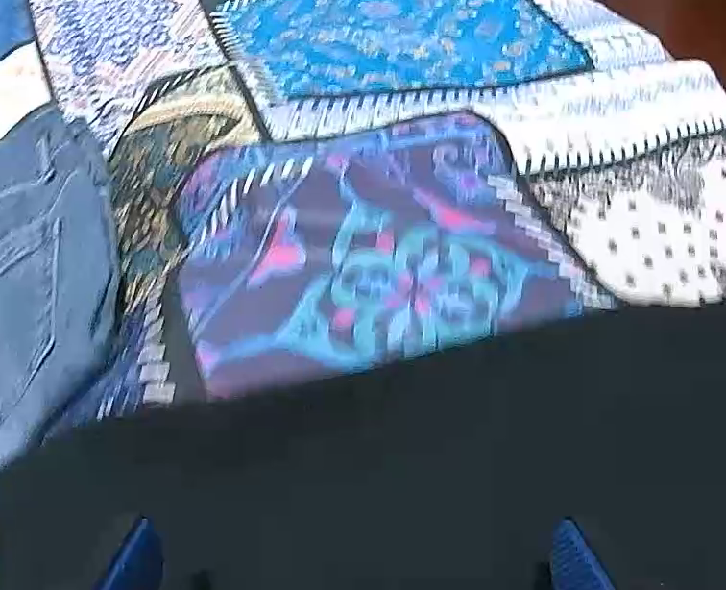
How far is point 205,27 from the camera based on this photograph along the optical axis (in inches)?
20.35

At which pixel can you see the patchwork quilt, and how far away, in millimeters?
[381, 6], 471 millimeters

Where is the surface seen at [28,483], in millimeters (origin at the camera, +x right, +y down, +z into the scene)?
(-118, 63, 176)

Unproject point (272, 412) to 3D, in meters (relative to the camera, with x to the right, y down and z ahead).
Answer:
(-0.028, 0.036, 0.181)

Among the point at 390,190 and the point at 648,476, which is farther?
the point at 390,190

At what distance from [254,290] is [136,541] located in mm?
166

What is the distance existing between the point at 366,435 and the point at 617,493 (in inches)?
3.23

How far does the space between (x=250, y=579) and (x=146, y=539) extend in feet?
0.204

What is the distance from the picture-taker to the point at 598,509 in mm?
162

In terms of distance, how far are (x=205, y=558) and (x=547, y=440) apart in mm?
111

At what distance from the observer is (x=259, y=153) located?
0.305 meters

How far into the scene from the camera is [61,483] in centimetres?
17.2

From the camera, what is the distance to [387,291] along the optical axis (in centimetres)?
25.2

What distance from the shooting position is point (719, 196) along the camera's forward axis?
33.7 centimetres

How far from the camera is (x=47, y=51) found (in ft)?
1.601

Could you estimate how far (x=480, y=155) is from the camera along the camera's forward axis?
0.328m

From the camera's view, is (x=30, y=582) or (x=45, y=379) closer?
(x=30, y=582)

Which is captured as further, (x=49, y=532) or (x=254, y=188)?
(x=254, y=188)
